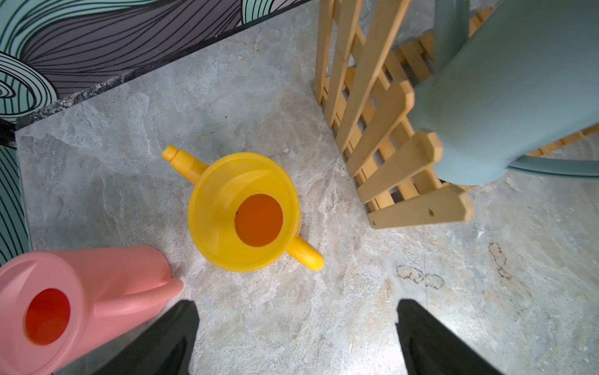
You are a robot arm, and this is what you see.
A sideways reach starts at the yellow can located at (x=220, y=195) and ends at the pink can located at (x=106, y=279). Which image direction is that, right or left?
left
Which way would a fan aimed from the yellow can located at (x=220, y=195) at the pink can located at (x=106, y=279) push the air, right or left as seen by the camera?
left
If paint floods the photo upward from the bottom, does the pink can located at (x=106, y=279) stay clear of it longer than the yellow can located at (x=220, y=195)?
no
